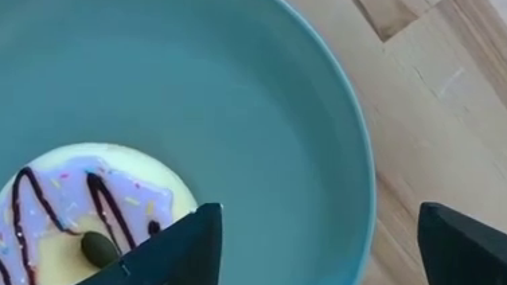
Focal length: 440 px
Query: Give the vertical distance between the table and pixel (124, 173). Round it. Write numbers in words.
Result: one inch
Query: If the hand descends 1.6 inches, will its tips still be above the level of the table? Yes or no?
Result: yes
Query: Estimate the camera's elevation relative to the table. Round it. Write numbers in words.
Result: seven inches
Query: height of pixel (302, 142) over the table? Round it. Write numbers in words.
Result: zero inches
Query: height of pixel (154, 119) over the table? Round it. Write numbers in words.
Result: zero inches
